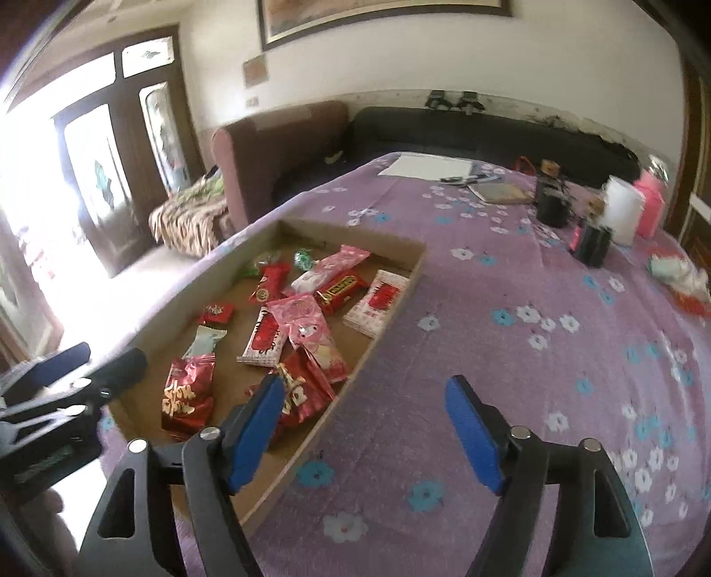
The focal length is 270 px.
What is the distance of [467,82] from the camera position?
1.101 metres

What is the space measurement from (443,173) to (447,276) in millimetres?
362

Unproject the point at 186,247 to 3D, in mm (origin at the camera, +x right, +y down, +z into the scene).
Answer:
(-1324, -442, 1739)

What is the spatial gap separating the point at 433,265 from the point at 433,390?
0.153 metres

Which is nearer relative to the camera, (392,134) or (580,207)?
(580,207)

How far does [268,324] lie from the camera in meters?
0.225

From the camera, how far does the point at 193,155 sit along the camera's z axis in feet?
7.635

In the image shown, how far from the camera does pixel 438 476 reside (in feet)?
0.466

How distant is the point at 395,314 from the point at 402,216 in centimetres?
21.1

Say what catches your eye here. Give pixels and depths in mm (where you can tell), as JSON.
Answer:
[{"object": "pink bottle", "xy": [652, 208]}, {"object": "bench", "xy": [511, 355], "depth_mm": 201}]

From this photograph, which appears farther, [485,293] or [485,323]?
[485,293]

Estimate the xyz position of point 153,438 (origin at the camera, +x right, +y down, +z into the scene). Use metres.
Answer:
(-0.170, 0.109, 0.156)

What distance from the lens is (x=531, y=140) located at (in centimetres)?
101.5

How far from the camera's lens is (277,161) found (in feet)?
4.074

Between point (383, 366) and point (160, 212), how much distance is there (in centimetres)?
252.5

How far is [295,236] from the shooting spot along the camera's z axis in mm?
335

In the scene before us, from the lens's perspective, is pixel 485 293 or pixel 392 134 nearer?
pixel 485 293

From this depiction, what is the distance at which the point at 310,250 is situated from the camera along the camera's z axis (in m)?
0.322
